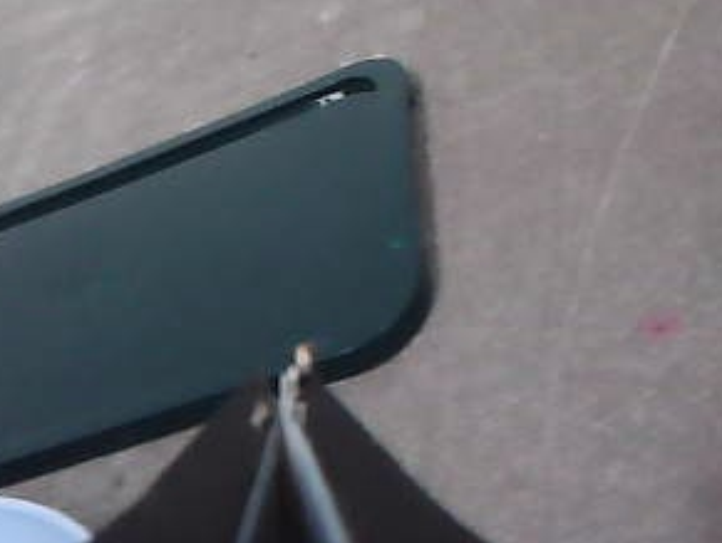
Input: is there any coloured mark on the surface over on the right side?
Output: yes, there's a small blurry pinkish-red spot on it.
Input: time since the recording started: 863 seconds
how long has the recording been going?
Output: it's been going for 863 seconds.
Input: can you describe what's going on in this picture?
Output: a dark, flat object with rounded corners and a raised rim lies on a greyish-brown surface, running off the left side of the view. the dark gripper points in from the bottom, with its tip over the object's near edge. a bit of something pale and rounded peeks in at the bottom left corner.
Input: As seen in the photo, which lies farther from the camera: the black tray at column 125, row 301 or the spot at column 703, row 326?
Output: That's the black tray at column 125, row 301.
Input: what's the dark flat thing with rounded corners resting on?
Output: a greyish-brown surface
